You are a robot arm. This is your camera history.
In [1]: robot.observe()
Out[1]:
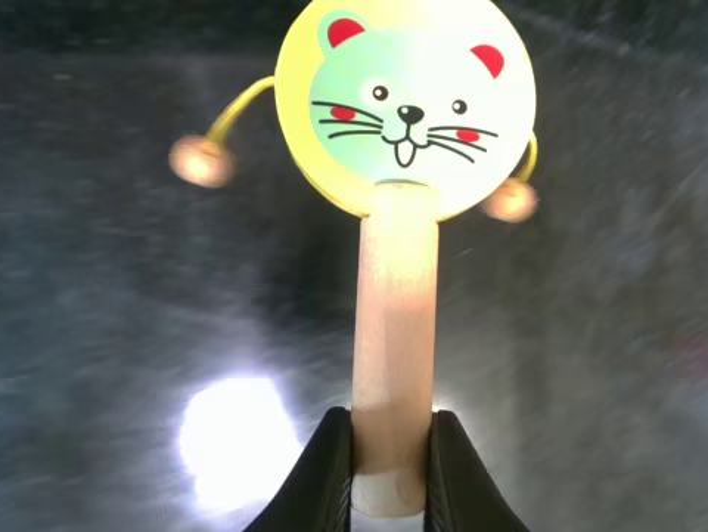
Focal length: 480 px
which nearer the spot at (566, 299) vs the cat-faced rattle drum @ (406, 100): the cat-faced rattle drum @ (406, 100)
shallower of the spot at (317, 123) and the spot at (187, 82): the spot at (317, 123)
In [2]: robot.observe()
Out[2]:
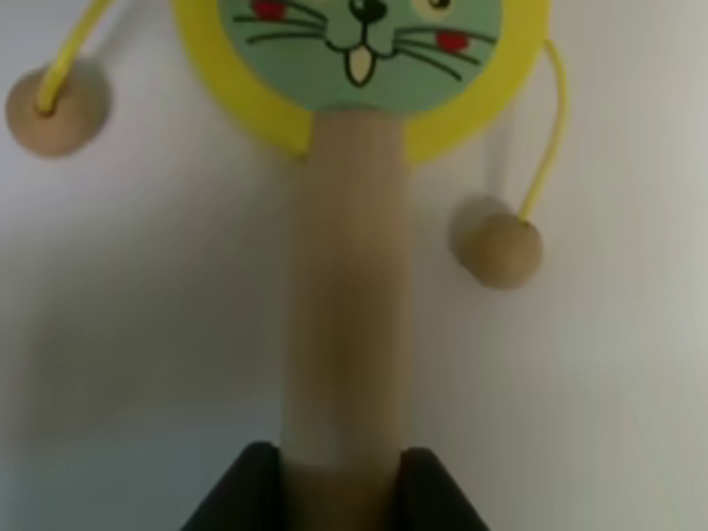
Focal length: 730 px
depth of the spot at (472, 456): 0.12 m
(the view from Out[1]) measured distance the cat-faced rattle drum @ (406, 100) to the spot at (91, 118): 0.18 m
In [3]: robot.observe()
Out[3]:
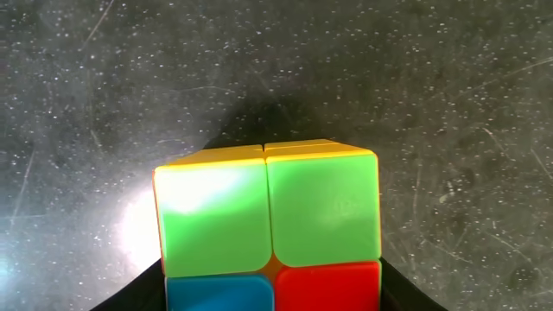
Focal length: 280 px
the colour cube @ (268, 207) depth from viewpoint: 0.07 m
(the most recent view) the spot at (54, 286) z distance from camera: 0.11 m
